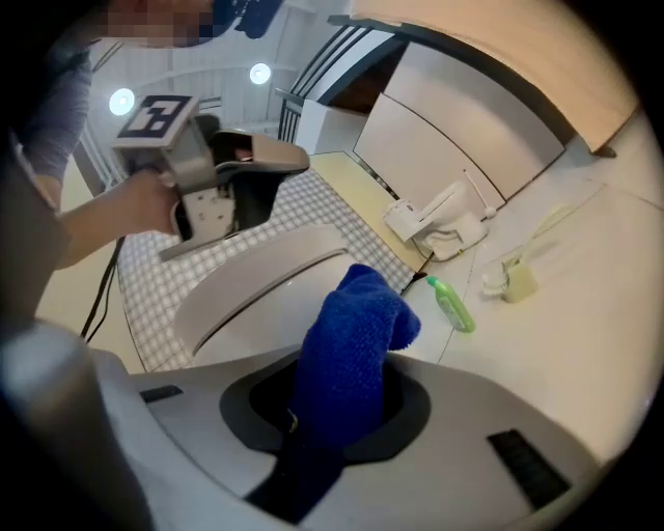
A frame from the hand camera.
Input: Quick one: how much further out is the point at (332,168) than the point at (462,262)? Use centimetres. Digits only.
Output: 64.2
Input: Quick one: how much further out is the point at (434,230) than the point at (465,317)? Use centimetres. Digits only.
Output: 66.5
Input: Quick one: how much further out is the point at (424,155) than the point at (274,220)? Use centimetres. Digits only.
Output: 16.4
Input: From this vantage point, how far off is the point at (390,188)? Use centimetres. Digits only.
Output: 157.4
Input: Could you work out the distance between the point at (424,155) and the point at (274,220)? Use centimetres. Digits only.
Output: 144.1
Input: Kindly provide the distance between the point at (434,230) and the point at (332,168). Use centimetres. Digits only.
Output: 112.8
